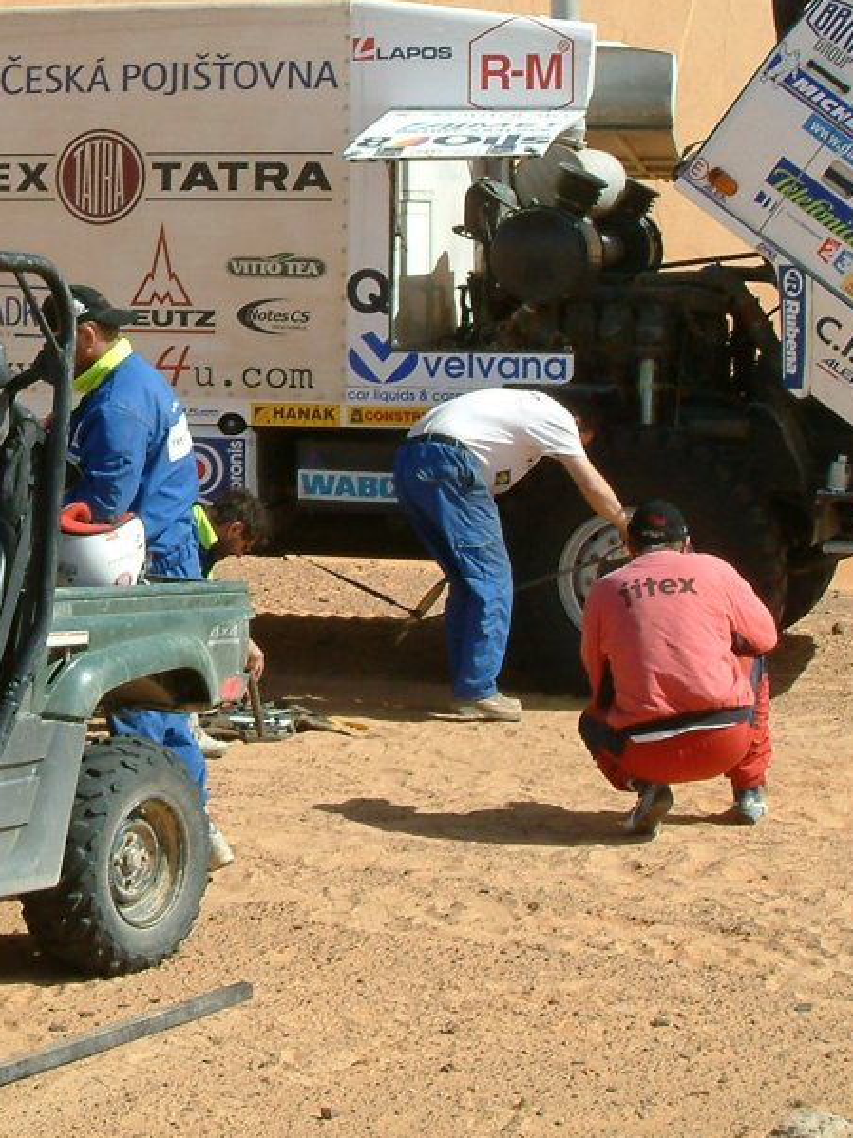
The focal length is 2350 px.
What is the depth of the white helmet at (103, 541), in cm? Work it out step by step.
Opposite edges: (58, 548), (147, 548)
Actual span: about 25.7 cm
Apparent span = 147 - 58 = 89 px
Distance from the camera = focal length * actual span / apparent span = 2350 * 25.7 / 89 = 678.6 cm
